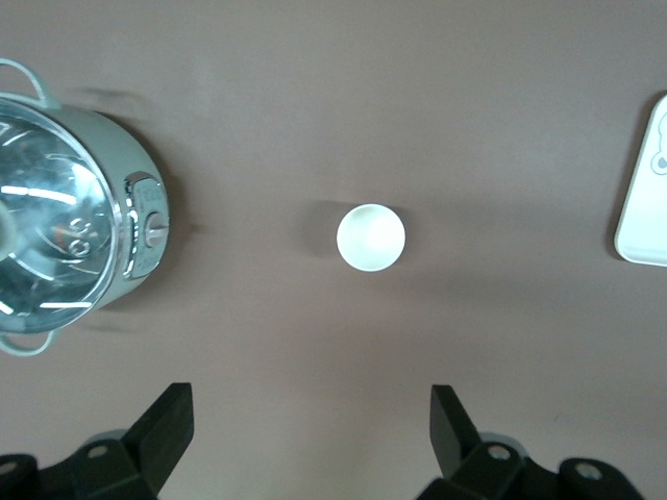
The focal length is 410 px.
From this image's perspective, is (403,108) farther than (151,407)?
Yes

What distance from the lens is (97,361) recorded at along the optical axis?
58.9 centimetres

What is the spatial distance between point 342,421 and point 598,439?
15.55 inches

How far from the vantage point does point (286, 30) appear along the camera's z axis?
48.6 centimetres

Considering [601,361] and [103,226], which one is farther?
[601,361]

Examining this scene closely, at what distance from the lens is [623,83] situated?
49.8cm

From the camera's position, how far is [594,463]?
0.098m

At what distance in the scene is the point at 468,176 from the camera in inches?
20.69

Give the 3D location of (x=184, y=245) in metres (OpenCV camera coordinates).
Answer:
(-0.206, -0.013, 0.548)

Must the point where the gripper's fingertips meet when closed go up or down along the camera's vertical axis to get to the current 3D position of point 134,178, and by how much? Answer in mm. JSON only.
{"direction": "up", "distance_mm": 145}

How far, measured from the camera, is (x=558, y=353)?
0.582 m

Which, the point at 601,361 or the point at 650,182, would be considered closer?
the point at 650,182

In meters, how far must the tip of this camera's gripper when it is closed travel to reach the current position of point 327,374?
0.442

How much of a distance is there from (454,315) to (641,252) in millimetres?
261

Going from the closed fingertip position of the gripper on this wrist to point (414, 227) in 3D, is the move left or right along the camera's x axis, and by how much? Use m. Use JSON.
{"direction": "right", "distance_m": 0.114}

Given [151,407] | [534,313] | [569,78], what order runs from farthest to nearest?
[534,313] > [569,78] > [151,407]

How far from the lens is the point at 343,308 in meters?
0.568

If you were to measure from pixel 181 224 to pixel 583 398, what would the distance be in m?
0.633

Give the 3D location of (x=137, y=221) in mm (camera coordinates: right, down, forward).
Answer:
(-211, -35, 425)

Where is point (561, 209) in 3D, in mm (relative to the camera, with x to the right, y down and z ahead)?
(299, -59, 534)

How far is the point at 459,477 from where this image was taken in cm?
9.8

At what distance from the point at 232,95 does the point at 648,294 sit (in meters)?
0.625

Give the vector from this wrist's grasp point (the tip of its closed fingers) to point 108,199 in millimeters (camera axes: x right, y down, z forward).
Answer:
(-217, -117, 235)

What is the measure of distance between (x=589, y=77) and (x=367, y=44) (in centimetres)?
27.9

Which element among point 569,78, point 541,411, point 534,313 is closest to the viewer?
point 569,78

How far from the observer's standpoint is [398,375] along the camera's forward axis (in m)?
0.591

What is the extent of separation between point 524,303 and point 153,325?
20.74 inches
